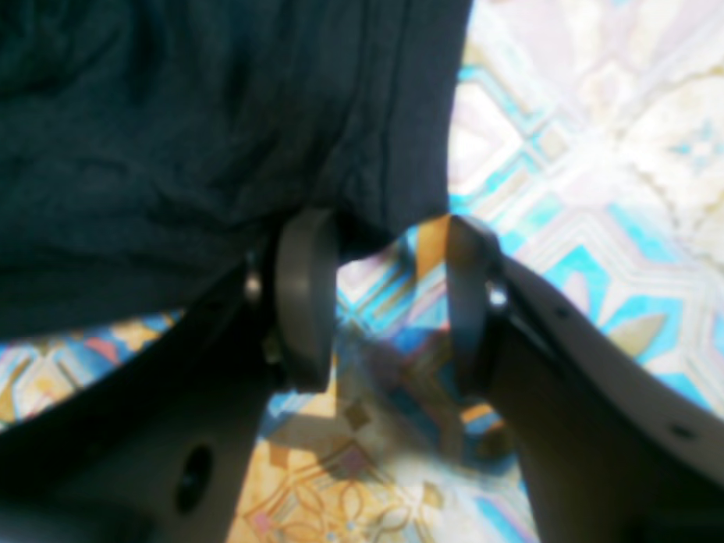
- Estimate the camera's range to point [388, 304]. (Unit: centimetres) Leave out the unit.
= 12.3
- Please estimate how far point [587, 27] lies from point [454, 157]. (Unit: centimetres) Leave out the unit.
= 4.2
- the depth at point [1, 210], in centimetres? Leave out the unit.
= 14.3
